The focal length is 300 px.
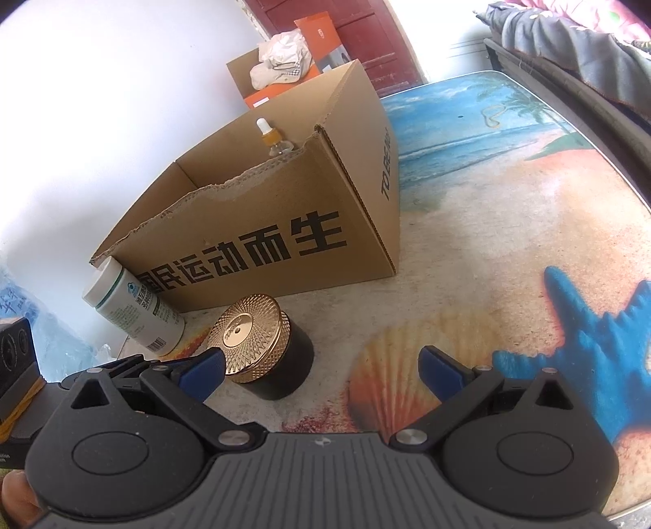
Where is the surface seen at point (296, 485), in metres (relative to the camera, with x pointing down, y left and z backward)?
(0.035, 0.005, -0.042)

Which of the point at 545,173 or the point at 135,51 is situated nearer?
the point at 545,173

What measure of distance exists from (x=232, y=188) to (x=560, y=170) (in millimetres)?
237

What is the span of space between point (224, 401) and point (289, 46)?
4.546 ft

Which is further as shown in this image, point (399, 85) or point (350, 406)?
point (399, 85)

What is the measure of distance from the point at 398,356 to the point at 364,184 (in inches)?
3.75

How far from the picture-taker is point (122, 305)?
22.1cm

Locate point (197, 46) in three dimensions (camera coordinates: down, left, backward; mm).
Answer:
(-1097, 593, -1036)

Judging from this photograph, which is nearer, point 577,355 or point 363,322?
point 577,355

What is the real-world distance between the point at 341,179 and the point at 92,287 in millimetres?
218

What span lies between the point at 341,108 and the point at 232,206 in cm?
8.4

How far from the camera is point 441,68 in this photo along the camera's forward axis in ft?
4.638

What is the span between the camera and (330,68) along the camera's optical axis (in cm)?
105.9

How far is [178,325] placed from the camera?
0.882 feet

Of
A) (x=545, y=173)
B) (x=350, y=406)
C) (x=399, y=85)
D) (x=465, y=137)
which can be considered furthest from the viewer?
(x=399, y=85)

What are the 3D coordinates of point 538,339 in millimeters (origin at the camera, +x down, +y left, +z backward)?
(30, -105, -120)

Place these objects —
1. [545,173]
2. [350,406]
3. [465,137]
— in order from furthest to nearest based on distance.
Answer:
[465,137]
[545,173]
[350,406]

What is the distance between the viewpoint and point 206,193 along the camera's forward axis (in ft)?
0.518

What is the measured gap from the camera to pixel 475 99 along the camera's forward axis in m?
0.307

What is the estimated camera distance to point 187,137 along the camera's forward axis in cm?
101.7

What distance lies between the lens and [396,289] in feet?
0.611

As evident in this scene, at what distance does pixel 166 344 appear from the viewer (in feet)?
0.840

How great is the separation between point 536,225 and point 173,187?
418 mm
